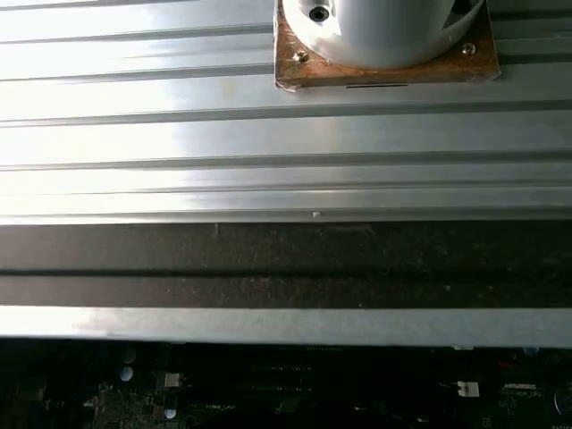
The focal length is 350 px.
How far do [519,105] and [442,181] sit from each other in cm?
8.1

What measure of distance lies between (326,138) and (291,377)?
6.24 inches

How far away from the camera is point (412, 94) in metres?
0.254

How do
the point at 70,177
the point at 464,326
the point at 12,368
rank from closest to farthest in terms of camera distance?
the point at 464,326 < the point at 12,368 < the point at 70,177

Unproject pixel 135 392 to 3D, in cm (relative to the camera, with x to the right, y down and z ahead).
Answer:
(-8.2, 9.5, 19.1)

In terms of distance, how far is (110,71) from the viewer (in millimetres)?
286

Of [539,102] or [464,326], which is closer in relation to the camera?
[464,326]

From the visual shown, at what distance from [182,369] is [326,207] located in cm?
13.0

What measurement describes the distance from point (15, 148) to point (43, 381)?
7.40 inches

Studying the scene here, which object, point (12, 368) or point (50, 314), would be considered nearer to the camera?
point (50, 314)

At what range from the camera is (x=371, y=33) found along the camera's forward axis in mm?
230

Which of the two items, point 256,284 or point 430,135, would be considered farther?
point 430,135

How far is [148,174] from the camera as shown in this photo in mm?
254

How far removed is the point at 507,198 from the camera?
0.230m

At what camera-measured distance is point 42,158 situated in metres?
0.266

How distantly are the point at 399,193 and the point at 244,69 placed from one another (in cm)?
15.2

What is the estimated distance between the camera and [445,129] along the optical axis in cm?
24.5

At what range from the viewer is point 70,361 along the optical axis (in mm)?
199

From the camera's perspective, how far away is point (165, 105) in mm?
271

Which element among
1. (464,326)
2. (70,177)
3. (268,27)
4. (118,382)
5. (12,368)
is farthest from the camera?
(268,27)

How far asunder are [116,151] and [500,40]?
0.300 meters

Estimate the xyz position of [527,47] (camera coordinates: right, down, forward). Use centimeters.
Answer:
(17.8, -12.7, 25.8)

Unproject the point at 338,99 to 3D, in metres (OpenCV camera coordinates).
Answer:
(0.038, -0.087, 0.258)
